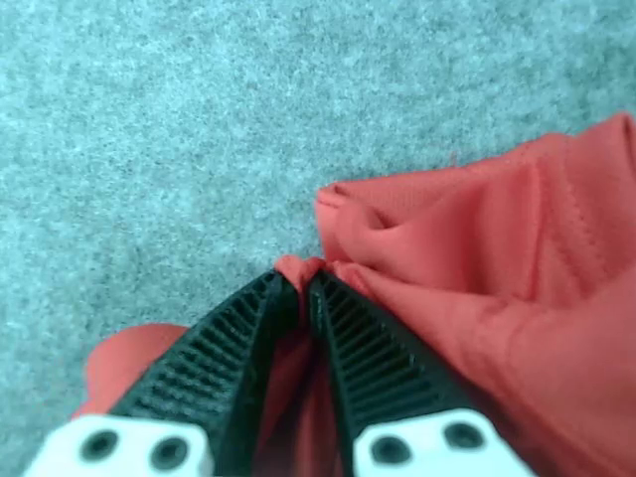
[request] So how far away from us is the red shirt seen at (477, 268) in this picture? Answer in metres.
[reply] 0.121 metres.
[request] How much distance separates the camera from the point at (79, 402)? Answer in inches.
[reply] 5.7 inches.
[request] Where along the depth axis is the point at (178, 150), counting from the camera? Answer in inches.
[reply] 5.4 inches.
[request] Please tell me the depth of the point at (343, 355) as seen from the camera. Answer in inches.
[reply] 3.9 inches.
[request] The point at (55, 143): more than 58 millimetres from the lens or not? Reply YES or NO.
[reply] YES.
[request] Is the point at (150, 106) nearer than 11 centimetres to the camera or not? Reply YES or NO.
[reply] NO.
